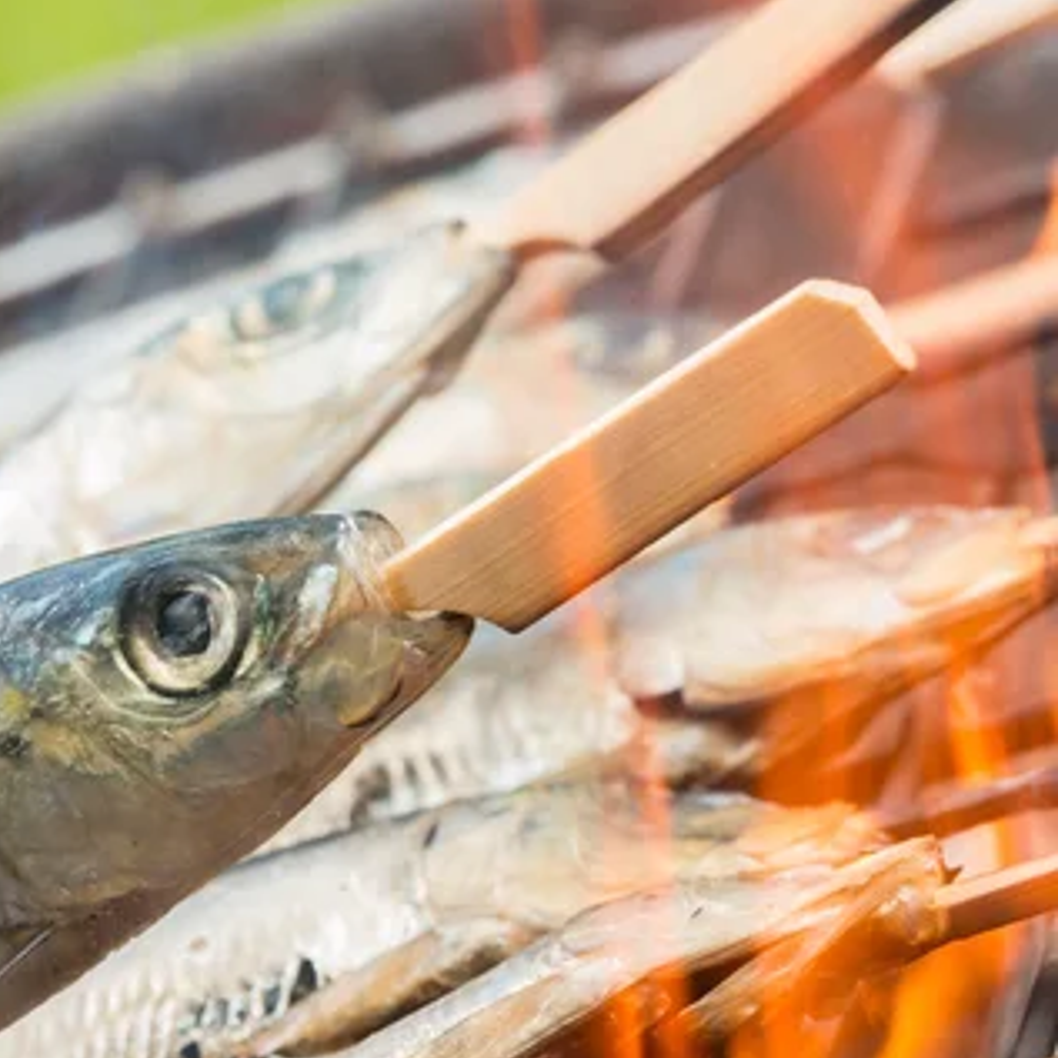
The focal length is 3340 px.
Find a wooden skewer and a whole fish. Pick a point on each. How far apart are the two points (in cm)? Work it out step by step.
Wooden skewer: pixel (652, 462), depth ≈ 24.3 cm
Whole fish: pixel (342, 949), depth ≈ 31.7 cm
Offset in the image plane ≈ 5.0 cm
Depth offset = 31.7 - 24.3 = 7.4 cm
Straight-line distance = √(offset in the image plane² + depth offset²) = √(5.0² + 7.4²) = 8.9 cm
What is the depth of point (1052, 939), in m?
0.284
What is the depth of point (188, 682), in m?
0.254
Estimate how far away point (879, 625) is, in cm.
32.5
